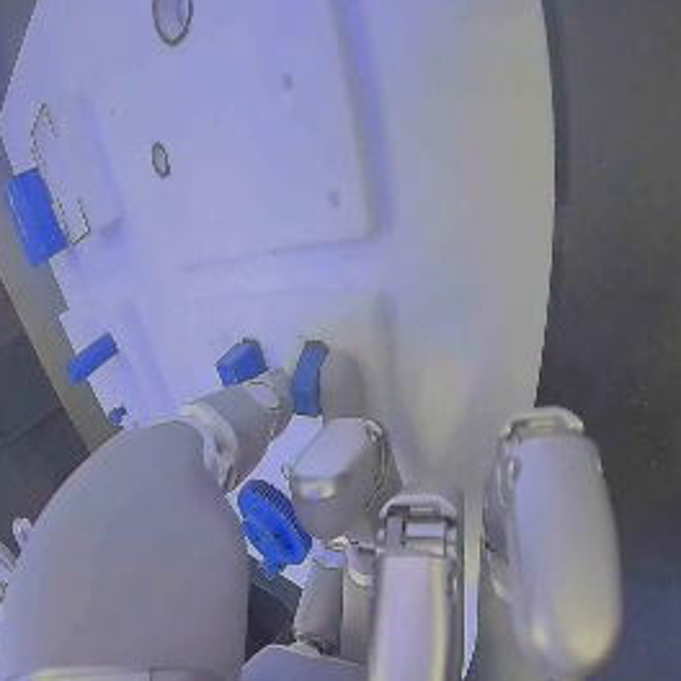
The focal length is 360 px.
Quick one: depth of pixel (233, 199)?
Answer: approx. 12.9 cm
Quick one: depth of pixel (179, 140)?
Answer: approx. 13.2 cm
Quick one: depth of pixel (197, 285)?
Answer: approx. 16.9 cm
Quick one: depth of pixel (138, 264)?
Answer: approx. 19.3 cm
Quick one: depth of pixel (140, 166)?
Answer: approx. 15.3 cm
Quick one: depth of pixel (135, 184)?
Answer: approx. 16.2 cm
